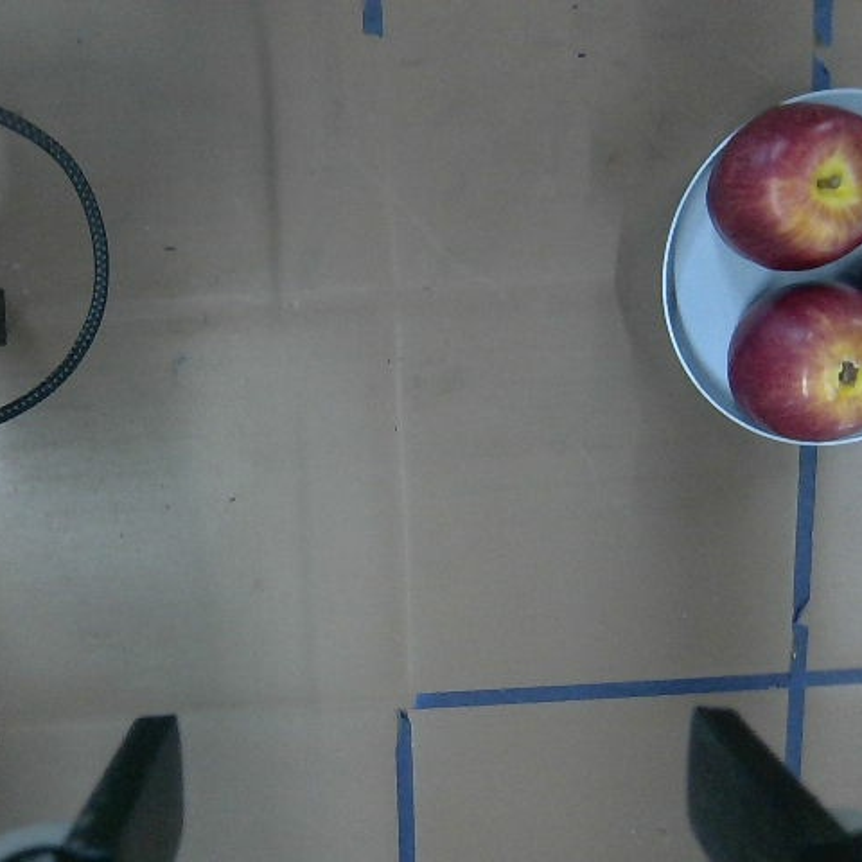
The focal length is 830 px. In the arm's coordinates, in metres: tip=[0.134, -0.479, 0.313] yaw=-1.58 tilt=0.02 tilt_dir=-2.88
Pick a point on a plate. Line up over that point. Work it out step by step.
Plate: pixel (713, 282)
Where the gripper would land: (389, 473)
Gap right in the image ~ 0.177 m
Gap up in the image ~ 0.103 m
Image right, in the arm's axes = (cos(yaw), sin(yaw)) = (cos(-1.58), sin(-1.58)) = (-0.009, -1.000)
Image up, in the arm's axes = (-sin(yaw), cos(yaw)) = (1.000, -0.009)
Move = gap right * image right + gap up * image up = 0.177 * (-0.009, -1.000) + 0.103 * (1.000, -0.009) = (0.101, -0.178) m
Goal = tip + move = (0.134, -0.479) + (0.101, -0.178) = (0.235, -0.657) m
Length of the move = sqrt(0.101**2 + (-0.178)**2) = 0.205 m
Lined up before the move (within 0.02 m)? 0.205 >= 0.02, so no
